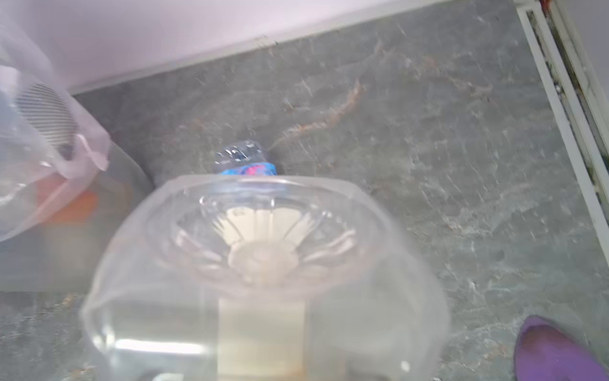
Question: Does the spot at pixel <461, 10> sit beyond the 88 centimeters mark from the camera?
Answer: No

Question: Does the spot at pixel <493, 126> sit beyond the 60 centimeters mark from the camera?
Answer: No

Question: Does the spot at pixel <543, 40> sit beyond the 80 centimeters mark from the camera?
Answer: No

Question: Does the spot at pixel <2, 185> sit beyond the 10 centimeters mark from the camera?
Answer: Yes

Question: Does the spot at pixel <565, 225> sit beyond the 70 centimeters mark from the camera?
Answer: No

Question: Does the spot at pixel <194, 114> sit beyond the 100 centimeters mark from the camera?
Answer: No

